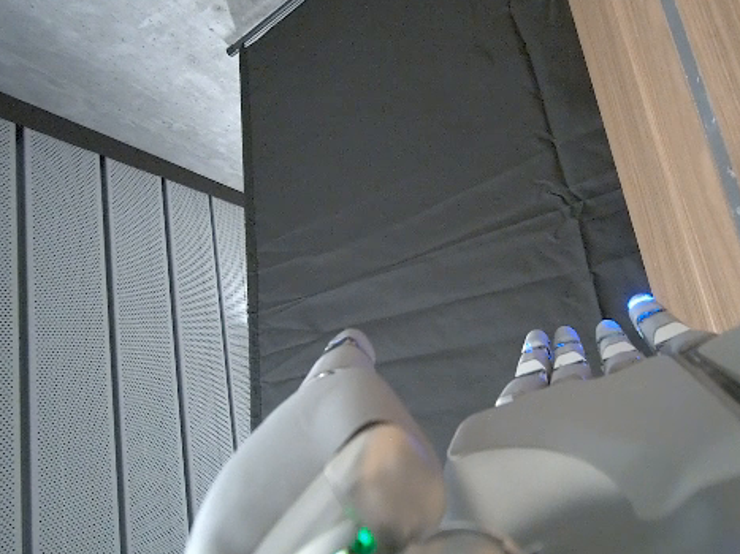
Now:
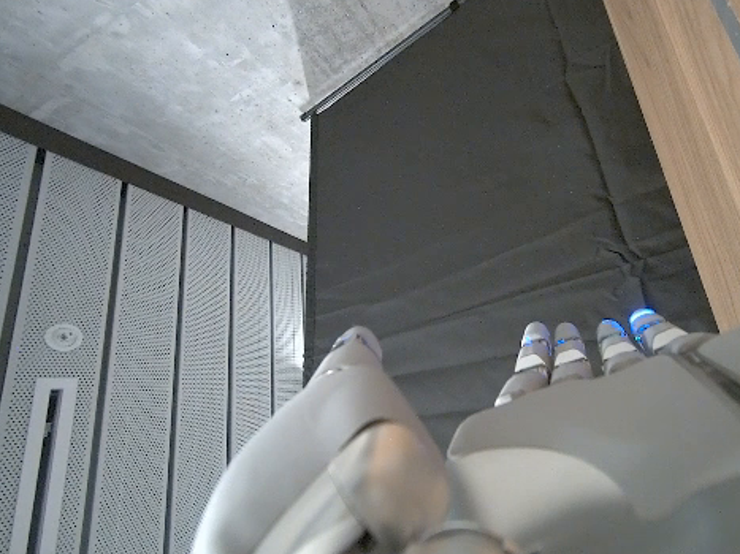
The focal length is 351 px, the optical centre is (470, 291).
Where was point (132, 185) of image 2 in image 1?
[29, 129]
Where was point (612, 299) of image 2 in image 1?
[553, 241]
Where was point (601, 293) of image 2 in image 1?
[543, 235]
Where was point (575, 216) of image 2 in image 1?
[519, 158]
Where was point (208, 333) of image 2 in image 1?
[145, 295]
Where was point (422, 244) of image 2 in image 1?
[367, 191]
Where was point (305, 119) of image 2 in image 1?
[232, 53]
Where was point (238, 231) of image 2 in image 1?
[170, 184]
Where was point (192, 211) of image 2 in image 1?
[111, 161]
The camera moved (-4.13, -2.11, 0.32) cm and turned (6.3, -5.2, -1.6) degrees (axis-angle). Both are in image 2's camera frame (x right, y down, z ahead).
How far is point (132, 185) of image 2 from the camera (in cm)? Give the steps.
In image 1: (29, 129)
Lens distortion: small, but non-square pixels can throw off triangulation
Depth ~ 121.1 cm
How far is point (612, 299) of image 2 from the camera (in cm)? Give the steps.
In image 1: (553, 241)
Lens distortion: small
Without the rotation = (553, 241) rotated by (-6.3, 5.2, 1.6) degrees = (587, 282)
Parallax in x = 587 - 612 = -25 px
Pixels from centre = 587 - 470 = 117 px
Depth = (focal length * move right - pixels from centre * move ahead) / parallax = (351 * (-4.13) - 117 * 0.32) / (-25) = (-1449.63 - 37.44) / (-25) = -1487.07 / (-25) = 59.5 cm
